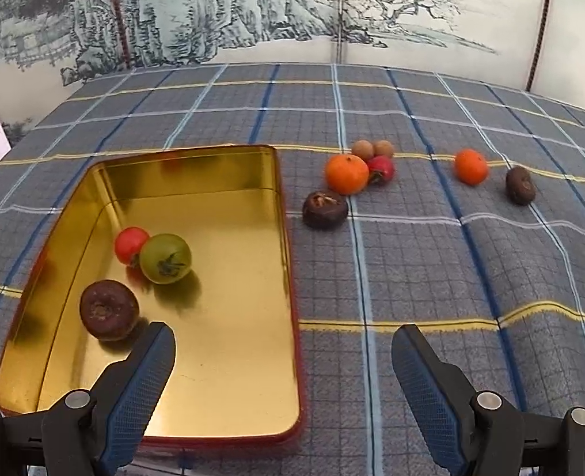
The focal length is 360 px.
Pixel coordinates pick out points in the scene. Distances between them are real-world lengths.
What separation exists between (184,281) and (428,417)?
0.213m

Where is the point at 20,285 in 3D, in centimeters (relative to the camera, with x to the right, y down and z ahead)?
(-24.2, 4.4, 24.6)

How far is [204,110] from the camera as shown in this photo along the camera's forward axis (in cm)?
47.1

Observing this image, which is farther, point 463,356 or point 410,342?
point 463,356

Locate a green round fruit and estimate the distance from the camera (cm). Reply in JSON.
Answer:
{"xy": [166, 258], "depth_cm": 23.3}

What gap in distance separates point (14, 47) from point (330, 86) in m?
0.826

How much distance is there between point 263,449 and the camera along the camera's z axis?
0.144 meters

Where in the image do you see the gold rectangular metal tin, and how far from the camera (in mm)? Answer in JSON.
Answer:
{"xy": [223, 362], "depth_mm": 212}

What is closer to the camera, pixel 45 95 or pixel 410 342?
pixel 410 342

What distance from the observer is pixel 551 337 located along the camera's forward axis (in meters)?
0.189

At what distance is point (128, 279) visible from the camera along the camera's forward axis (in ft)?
0.841

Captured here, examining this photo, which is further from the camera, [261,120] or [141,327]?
[261,120]

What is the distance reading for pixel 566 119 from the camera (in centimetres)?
51.6

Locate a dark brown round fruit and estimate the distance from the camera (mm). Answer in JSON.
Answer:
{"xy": [109, 308], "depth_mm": 206}

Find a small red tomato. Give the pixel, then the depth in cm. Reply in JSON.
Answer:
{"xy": [131, 245], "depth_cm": 24.7}

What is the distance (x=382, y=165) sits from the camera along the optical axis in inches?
12.87

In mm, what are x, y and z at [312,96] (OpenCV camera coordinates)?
(31, -211, 499)

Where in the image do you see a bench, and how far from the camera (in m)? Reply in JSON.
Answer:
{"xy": [396, 281], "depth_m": 0.256}

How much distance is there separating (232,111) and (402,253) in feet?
1.037

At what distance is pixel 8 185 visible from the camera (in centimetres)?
35.8

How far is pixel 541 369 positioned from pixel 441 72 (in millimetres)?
739

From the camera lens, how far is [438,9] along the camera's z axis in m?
0.615
